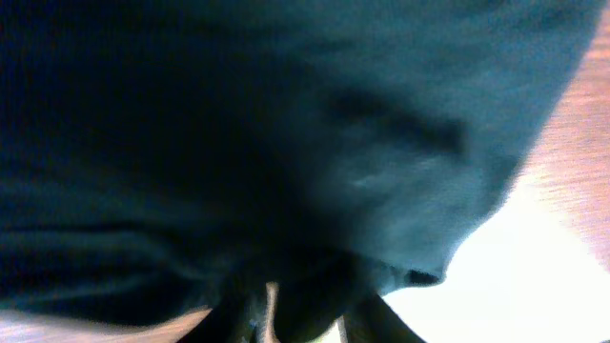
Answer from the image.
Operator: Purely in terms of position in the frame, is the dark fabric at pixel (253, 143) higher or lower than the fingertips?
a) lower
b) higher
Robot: b)
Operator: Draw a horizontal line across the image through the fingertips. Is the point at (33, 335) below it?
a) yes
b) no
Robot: a)
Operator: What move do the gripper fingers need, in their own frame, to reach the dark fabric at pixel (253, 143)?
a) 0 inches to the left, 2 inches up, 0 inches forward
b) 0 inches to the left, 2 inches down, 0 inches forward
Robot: a)
